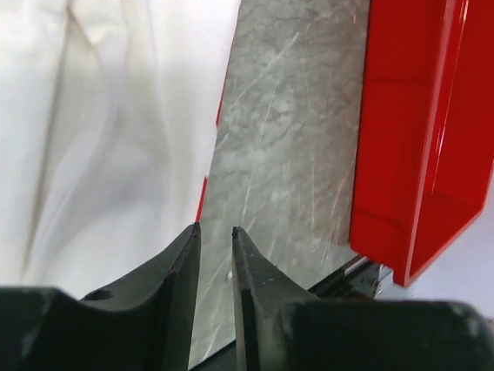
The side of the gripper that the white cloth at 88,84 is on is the left.
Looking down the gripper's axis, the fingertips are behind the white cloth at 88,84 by 3.0 in.
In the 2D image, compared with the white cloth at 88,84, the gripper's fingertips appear lower.
